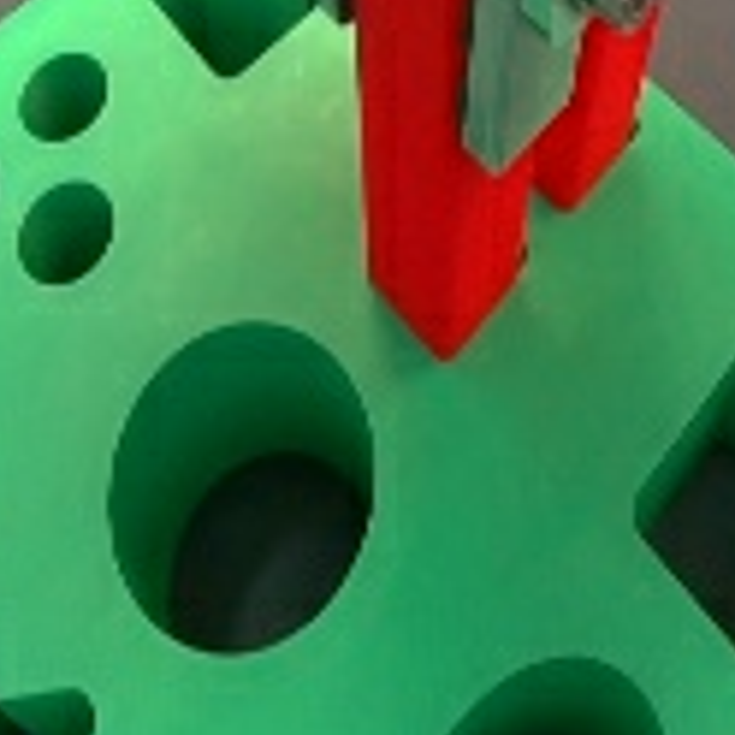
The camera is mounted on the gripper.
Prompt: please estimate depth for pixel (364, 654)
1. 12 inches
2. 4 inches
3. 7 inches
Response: 3. 7 inches

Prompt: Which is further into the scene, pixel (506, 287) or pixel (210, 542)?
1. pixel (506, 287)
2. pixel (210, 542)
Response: 2. pixel (210, 542)

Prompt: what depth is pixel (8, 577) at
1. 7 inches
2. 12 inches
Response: 1. 7 inches

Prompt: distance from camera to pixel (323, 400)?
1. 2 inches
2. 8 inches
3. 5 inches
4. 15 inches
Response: 2. 8 inches

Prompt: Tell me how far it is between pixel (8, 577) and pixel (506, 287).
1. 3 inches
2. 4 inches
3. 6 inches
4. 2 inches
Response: 2. 4 inches

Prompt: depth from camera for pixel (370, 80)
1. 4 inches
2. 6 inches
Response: 2. 6 inches

